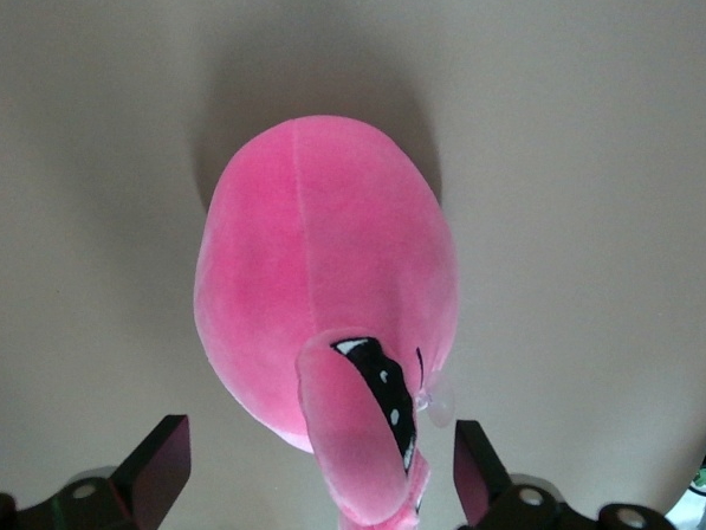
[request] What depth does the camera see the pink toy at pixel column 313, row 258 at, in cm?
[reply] 17.3 cm
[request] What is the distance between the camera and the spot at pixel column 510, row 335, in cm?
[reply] 34.0 cm
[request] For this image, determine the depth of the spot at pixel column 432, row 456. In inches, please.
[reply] 16.8 in
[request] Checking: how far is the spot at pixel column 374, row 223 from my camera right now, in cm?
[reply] 17.9 cm
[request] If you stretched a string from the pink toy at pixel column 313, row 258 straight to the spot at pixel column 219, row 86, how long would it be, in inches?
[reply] 5.2 in
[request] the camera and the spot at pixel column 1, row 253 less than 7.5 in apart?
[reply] no
